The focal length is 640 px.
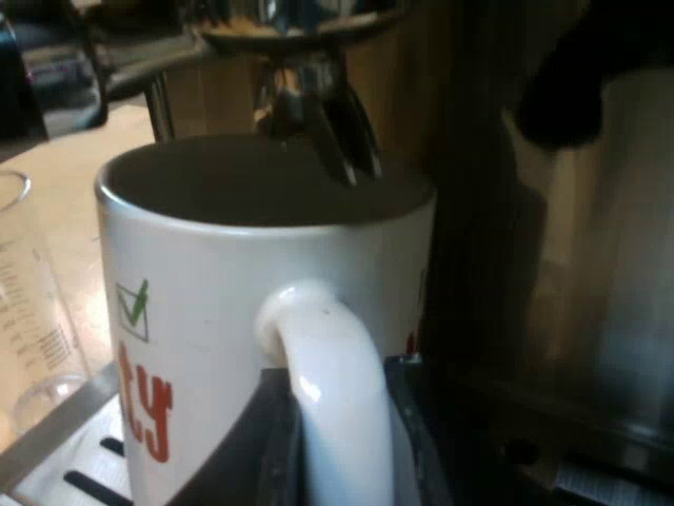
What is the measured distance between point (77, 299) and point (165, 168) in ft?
0.865

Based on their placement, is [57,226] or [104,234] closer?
[104,234]

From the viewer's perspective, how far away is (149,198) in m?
0.130

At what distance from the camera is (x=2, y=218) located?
245mm

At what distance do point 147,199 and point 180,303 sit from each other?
22 millimetres

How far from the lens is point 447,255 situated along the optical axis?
0.671 feet

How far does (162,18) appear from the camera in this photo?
12.3 centimetres

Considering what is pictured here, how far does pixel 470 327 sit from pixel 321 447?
130 millimetres

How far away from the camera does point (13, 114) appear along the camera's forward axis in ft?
0.373

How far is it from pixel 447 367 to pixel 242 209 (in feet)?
0.408

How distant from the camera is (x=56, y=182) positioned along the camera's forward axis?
51.1 centimetres

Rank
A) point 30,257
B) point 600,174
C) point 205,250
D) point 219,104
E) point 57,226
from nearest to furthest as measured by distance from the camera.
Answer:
point 205,250
point 600,174
point 219,104
point 30,257
point 57,226

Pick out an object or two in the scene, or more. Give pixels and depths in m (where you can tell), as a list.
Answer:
- handle (331,380): 0.099 m
- clear measuring glass (26,306)

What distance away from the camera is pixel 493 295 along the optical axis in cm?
20.4

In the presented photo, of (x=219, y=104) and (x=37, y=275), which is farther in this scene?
(x=37, y=275)

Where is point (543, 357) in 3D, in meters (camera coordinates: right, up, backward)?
(0.063, -0.030, -0.207)

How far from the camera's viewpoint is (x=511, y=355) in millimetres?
213

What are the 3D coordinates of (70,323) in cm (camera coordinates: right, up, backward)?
(-12.9, -2.7, -30.2)
